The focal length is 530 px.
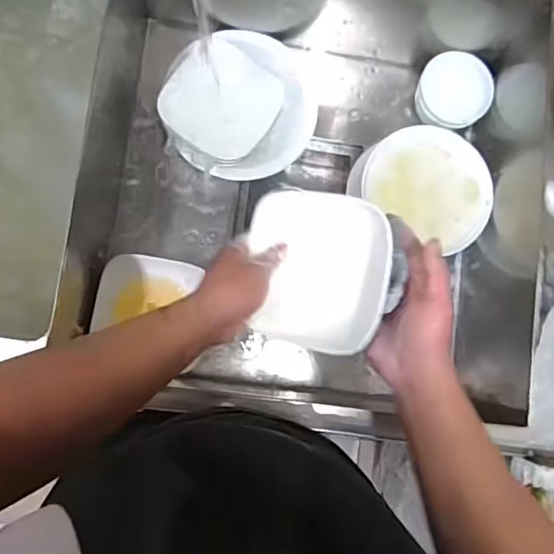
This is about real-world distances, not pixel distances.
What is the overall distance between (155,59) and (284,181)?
0.916ft

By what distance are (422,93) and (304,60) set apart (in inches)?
7.55

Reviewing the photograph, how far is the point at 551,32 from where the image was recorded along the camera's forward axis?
677 mm

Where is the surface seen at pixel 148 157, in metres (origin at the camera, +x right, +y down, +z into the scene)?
(-0.194, -0.180, 0.796)

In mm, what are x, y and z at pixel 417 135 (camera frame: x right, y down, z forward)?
(202, -203, 764)

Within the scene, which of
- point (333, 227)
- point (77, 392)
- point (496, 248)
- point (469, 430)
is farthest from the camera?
point (496, 248)

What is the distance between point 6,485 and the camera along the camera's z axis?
0.340 meters

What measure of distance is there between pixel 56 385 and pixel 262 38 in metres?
0.631

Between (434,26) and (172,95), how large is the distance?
42.7 cm

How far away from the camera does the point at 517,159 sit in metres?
0.716

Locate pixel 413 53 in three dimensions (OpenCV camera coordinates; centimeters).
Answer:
(21.9, -36.0, 86.4)

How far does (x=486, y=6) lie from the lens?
76.8 cm

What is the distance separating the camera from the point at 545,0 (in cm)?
69.1

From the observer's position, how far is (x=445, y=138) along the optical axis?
768 mm

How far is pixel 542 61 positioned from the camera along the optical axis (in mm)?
692

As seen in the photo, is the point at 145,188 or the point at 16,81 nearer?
the point at 16,81

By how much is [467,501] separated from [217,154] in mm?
526

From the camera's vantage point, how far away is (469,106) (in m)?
0.806

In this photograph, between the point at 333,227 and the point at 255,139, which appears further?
the point at 255,139

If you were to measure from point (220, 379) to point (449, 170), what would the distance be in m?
0.446

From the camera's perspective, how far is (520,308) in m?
0.703

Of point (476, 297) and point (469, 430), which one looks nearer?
point (469, 430)

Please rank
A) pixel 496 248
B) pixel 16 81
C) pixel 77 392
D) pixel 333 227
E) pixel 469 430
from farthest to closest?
pixel 496 248
pixel 16 81
pixel 333 227
pixel 469 430
pixel 77 392
